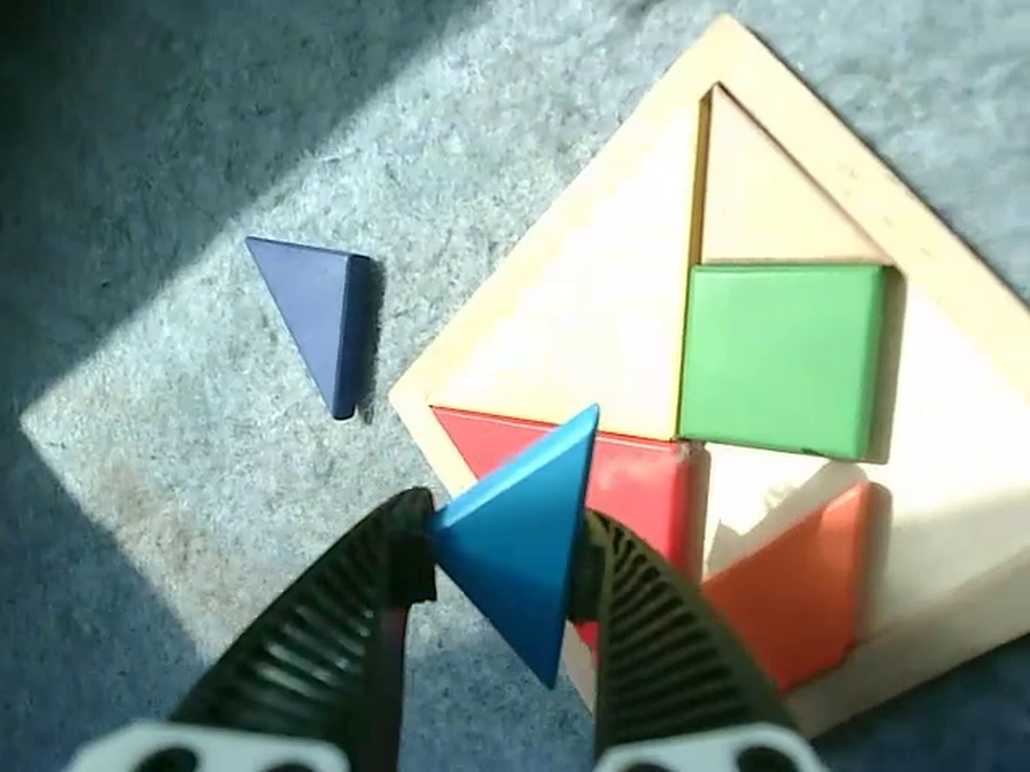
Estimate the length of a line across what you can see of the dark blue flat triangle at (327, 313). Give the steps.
Actual size ≈ 2.9 cm
Edges: (289, 332), (374, 290)
Size in the image = √((374 − 289)² + (332 − 290)²) = 95 px
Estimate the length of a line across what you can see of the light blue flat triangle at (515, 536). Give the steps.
Actual size ≈ 2.3 cm
Edges: (432, 522), (573, 546)
Size in the image = √((573 − 432)² + (546 − 522)²) = 143 px
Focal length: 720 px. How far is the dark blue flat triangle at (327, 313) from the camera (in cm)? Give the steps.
Distance = focal length × actual size / size in the image = 720 × 2.9 / 95 = 22.0 cm
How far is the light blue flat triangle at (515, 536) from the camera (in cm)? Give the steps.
Distance = focal length × actual size / size in the image = 720 × 2.3 / 143 = 11.6 cm
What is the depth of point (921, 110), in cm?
13.1
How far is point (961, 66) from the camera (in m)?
0.127
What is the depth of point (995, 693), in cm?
13.2
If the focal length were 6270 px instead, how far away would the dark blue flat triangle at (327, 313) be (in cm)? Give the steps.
Distance = focal length × actual size / size in the image = 6270 × 2.9 / 95 = 191.4 cm
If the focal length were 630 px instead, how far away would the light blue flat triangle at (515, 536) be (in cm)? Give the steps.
Distance = focal length × actual size / size in the image = 630 × 2.3 / 143 = 10.1 cm
